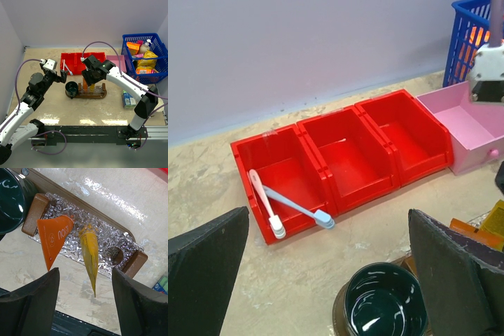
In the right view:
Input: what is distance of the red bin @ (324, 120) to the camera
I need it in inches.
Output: It's about 20.5 inches away.
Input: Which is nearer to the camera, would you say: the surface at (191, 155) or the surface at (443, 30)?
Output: The surface at (191, 155), I think.
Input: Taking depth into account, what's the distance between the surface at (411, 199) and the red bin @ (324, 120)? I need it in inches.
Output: 8.5 inches
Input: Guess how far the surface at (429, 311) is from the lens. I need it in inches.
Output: I'd estimate 4.4 inches.
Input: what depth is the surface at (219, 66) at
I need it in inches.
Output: Approximately 21.2 inches.
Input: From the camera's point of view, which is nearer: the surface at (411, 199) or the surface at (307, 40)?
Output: The surface at (411, 199), it seems.
